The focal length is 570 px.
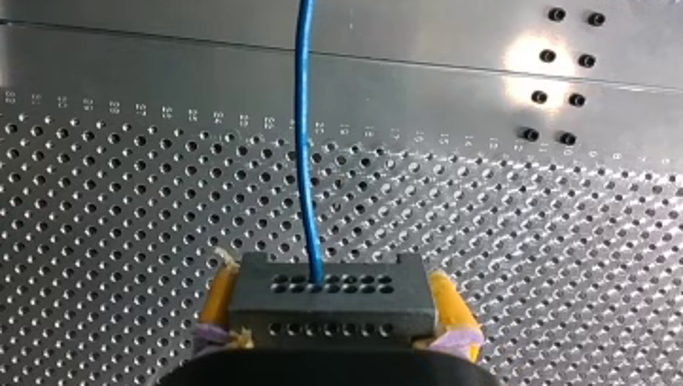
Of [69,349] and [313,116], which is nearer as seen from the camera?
[313,116]

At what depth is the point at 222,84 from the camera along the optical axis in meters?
0.437

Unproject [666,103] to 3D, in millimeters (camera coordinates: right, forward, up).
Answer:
(253, 454, 70)

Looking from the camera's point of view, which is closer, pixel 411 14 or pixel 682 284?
pixel 411 14

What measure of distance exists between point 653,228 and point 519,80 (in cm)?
17.5

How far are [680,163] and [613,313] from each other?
0.139 metres

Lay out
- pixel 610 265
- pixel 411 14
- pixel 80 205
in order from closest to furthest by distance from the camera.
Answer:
pixel 411 14, pixel 80 205, pixel 610 265

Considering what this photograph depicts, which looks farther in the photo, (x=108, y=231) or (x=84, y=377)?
(x=84, y=377)

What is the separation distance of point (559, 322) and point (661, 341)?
96 millimetres

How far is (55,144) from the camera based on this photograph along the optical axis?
44.6 centimetres

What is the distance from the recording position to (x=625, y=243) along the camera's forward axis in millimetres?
489

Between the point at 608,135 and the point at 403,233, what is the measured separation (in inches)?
7.03

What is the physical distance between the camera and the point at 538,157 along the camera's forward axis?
46.4 centimetres

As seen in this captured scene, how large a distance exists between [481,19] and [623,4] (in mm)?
105

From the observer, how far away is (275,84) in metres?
0.439

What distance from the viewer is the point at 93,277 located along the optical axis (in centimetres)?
48.2

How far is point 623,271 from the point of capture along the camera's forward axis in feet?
1.629

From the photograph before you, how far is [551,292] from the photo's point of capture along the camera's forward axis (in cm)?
50.0

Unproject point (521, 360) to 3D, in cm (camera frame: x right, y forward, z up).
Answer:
(16.3, 51.9, -15.2)

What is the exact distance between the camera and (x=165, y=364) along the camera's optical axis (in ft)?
1.673

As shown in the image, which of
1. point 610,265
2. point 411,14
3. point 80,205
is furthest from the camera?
point 610,265

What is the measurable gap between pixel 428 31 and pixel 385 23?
3.3cm

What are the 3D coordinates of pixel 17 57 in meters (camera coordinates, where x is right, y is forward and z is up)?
(-0.243, 0.426, 0.102)
